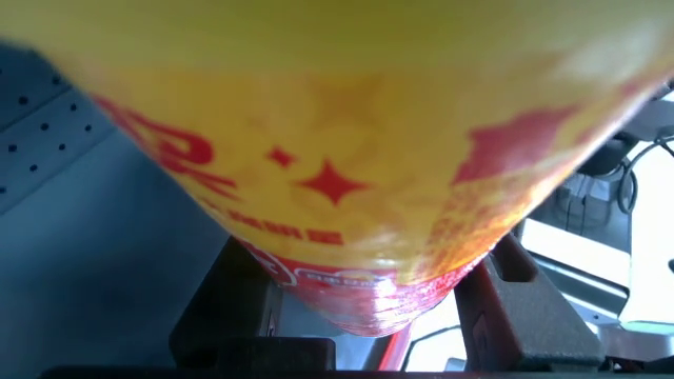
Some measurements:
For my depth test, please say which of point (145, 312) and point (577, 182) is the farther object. point (577, 182)
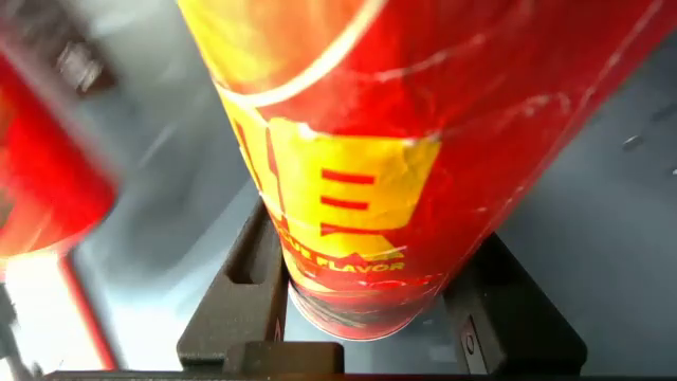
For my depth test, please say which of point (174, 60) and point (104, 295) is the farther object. point (174, 60)
